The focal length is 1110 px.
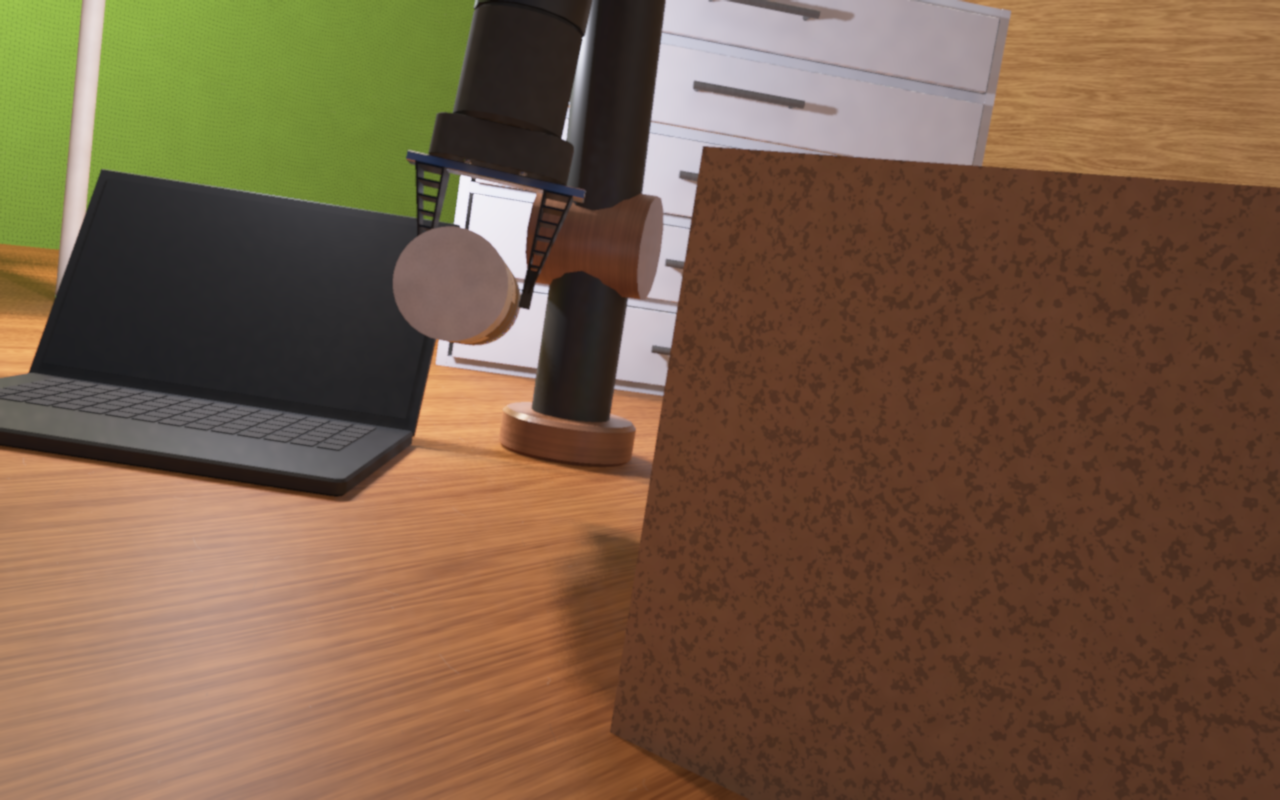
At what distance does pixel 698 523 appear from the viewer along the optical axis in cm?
39.5

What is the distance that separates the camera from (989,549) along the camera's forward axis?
1.091ft

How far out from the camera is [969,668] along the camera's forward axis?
336 mm

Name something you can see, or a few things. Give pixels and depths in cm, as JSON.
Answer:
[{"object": "bottle", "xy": [456, 287], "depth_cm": 58.2}]

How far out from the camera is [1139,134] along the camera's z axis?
9.214 ft

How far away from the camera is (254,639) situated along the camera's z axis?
0.456 metres

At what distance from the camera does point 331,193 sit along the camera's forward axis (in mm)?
3234

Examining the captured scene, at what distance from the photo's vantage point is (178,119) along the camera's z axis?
2821mm

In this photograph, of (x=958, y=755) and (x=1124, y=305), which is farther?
(x=958, y=755)

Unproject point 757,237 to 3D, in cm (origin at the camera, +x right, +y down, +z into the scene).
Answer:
(4.0, -5.6, 38.0)

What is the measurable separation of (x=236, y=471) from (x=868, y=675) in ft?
1.582

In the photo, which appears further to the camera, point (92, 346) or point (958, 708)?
point (92, 346)

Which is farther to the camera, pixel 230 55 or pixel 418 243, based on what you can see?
pixel 230 55

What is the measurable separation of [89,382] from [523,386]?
596 millimetres

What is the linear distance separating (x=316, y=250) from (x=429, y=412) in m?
0.210

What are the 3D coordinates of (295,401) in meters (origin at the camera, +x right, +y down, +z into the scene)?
(-0.285, 0.001, 0.918)

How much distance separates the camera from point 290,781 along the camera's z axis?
1.138ft

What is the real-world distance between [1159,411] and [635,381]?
1.250 metres
